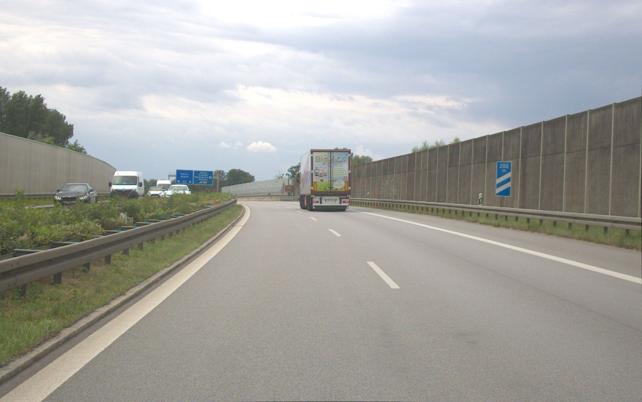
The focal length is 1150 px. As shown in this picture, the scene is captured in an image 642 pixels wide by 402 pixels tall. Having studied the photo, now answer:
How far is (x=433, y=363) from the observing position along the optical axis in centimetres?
985

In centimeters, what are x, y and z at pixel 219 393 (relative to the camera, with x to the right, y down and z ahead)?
(-72, 142, 836)

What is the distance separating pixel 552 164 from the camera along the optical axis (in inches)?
1954

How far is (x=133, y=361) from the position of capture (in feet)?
32.6

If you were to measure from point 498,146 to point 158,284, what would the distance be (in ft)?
143

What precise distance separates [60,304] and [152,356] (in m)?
3.40

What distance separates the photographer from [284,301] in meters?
15.1

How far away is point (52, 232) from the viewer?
14.9 m

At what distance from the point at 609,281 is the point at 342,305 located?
5.75m

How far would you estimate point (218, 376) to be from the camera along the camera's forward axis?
925cm

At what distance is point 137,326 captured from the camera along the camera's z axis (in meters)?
12.4

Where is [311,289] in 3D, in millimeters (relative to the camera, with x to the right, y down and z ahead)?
(-107, 1352, 16817)

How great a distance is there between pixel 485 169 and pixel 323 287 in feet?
152

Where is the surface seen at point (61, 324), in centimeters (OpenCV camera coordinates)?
(-247, 121, 1095)

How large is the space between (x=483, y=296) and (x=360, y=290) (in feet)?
6.35

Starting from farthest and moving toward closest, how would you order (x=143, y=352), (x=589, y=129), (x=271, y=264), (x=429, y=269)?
(x=589, y=129) → (x=271, y=264) → (x=429, y=269) → (x=143, y=352)

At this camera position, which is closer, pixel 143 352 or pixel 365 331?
pixel 143 352

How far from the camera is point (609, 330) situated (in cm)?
1203

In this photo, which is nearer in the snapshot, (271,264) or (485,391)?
(485,391)

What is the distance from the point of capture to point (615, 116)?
38.3 m

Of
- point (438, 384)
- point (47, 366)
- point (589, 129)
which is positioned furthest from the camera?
point (589, 129)

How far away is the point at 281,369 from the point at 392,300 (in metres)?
5.80

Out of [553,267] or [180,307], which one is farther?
[553,267]
